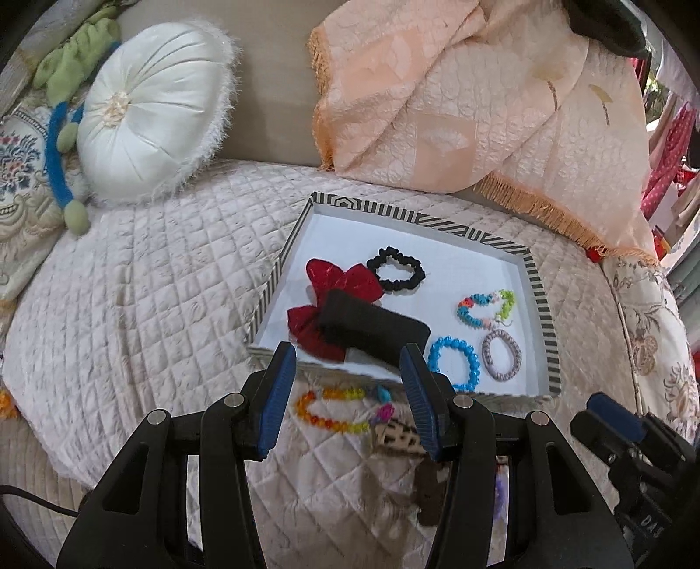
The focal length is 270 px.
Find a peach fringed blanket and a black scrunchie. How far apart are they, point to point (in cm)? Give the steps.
Peach fringed blanket: pixel (441, 95), depth ≈ 32.8 cm
Black scrunchie: pixel (390, 285), depth ≈ 29.9 cm
Difference in the image plane ≈ 31.7 cm
Depth difference = 32.8 - 29.9 = 2.9 cm
Straight-line distance = sqrt(difference in the image plane^2 + depth difference^2) = sqrt(31.7^2 + 2.9^2) = 31.8 cm
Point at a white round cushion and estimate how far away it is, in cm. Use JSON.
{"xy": [159, 99], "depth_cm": 26.8}
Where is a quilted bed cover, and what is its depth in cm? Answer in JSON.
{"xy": [132, 321], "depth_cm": 24.4}
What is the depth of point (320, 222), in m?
0.362
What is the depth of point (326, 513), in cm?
16.5
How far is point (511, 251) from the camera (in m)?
0.347
